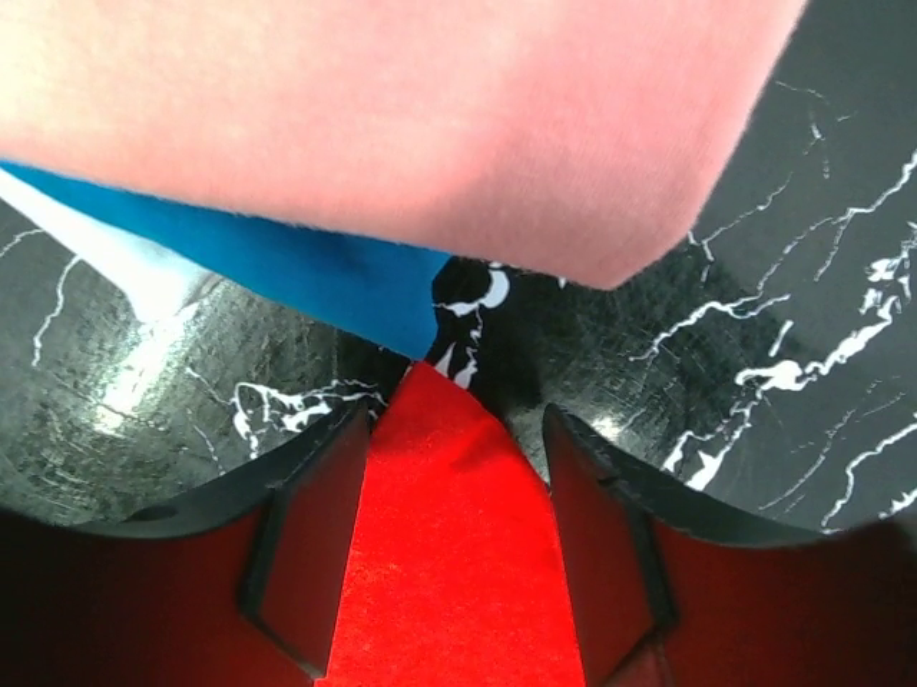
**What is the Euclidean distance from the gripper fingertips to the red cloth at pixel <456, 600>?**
65mm

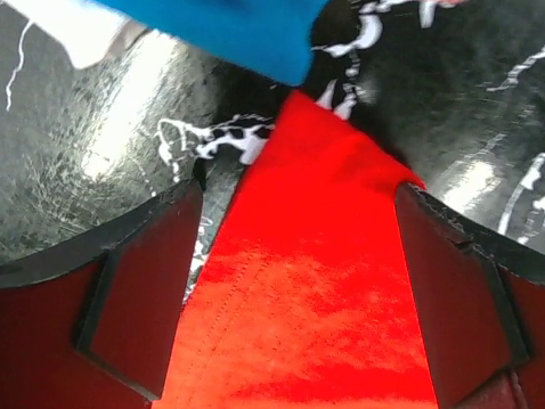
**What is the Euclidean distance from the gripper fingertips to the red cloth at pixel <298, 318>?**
57mm

